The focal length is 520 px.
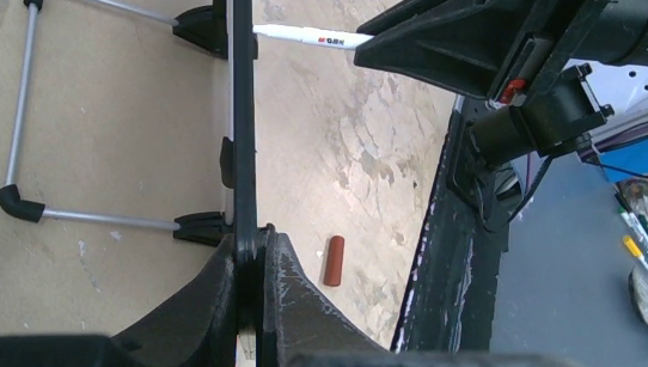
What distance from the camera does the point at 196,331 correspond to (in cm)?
8.0

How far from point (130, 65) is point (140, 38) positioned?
1.02 inches

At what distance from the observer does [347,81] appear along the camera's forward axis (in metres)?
0.516

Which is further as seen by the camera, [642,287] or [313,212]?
[642,287]

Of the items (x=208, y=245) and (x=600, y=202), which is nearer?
(x=208, y=245)

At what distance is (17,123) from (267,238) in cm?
21.2

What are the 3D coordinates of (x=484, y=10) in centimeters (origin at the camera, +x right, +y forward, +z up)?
(8.1, 26.0, 8.7)

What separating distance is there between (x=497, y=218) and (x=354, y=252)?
0.249 meters

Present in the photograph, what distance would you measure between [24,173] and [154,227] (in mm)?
80

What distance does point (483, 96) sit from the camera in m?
0.298

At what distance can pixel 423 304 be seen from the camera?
0.472m

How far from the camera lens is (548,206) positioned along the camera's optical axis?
0.738 m

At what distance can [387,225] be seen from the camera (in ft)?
1.576

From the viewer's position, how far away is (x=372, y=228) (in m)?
0.464

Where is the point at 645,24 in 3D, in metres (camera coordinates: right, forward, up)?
(0.154, 0.253, 0.077)

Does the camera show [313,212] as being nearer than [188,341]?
No

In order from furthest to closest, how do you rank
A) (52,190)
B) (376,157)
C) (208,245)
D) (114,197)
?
1. (376,157)
2. (208,245)
3. (114,197)
4. (52,190)

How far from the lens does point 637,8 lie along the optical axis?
0.249 metres

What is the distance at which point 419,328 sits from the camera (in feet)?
1.493

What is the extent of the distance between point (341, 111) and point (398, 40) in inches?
8.23

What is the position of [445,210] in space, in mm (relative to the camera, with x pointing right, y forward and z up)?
(126, 550, -28)

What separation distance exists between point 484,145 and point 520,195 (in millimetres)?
100

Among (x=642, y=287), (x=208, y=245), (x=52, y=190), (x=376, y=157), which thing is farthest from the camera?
(x=642, y=287)
